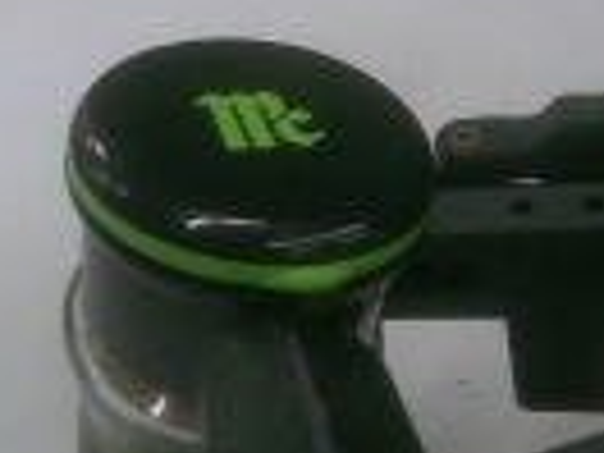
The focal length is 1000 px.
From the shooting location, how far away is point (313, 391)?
0.09 m

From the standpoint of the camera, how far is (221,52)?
0.328 ft

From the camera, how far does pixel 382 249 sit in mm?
89

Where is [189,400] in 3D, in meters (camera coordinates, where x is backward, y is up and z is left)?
(-0.099, -0.018, 0.012)

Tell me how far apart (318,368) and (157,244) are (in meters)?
0.02

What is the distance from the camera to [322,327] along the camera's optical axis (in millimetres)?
97

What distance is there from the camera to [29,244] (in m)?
0.24

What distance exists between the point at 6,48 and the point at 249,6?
85mm

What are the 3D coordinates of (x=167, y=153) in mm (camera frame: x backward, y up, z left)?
(-94, 7, 13)

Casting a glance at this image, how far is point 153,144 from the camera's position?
0.09 metres

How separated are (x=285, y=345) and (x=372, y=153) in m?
0.02

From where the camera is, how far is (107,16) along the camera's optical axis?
323 millimetres

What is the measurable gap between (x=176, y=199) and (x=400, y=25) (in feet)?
0.87

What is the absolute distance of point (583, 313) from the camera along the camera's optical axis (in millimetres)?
157

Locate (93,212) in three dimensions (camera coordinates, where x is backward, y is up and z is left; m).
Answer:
(-0.087, 0.001, 0.018)

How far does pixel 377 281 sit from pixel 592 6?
1.057ft

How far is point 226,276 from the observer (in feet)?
0.29
